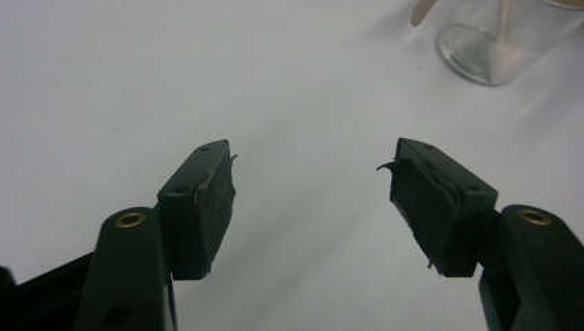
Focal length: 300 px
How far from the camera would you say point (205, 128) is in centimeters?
20.5 centimetres
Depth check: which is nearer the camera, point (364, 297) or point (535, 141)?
Point (364, 297)
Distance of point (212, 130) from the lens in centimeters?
20.5 centimetres
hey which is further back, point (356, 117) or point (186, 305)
Point (356, 117)
